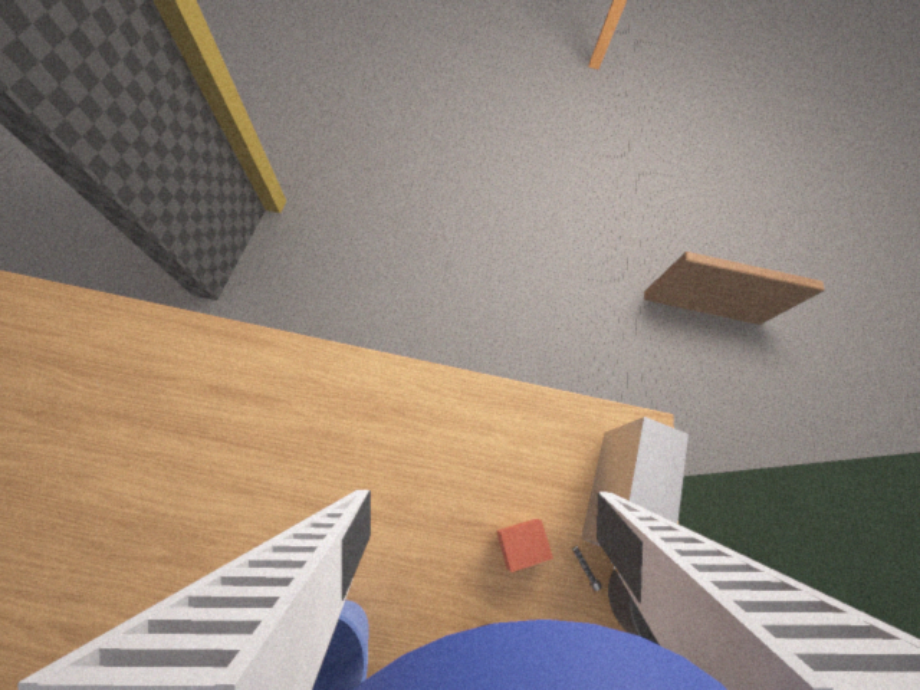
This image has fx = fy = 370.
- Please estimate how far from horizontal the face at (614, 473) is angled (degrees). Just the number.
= 90
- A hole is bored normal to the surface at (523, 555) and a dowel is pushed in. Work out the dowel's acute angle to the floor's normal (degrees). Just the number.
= 0
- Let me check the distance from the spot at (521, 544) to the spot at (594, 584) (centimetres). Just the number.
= 9.4
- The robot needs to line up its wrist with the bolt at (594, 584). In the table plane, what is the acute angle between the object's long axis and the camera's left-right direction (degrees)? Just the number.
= 62
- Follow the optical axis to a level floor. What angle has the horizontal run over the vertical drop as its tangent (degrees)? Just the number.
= 24
